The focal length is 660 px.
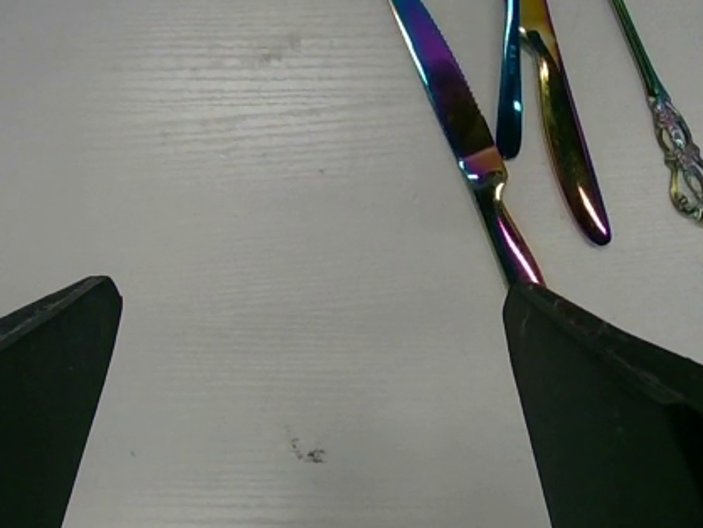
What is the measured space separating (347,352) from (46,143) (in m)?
0.174

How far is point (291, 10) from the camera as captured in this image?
0.304m

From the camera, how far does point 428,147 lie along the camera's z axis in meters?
0.304

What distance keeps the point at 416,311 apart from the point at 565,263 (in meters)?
0.072

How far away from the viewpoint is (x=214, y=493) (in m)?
0.308

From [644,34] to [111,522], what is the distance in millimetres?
336

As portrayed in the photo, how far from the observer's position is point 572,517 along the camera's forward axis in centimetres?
11.3

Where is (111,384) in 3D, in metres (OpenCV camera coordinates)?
(-0.112, 0.056, 0.308)

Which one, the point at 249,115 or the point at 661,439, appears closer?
the point at 661,439

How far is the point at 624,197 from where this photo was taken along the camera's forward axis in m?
0.303

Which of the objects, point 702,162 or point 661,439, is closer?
point 661,439

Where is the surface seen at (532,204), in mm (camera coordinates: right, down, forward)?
(83, -28, 304)

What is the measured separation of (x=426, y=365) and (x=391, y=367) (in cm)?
1.6

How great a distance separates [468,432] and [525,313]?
183mm

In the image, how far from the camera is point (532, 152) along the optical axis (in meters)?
0.303

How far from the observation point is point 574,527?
112 mm

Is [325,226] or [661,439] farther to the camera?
[325,226]

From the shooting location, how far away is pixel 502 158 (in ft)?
0.988

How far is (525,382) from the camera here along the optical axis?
137 mm

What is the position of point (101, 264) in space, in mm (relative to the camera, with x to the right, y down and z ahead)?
(-118, 0, 307)

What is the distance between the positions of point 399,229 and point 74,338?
196mm
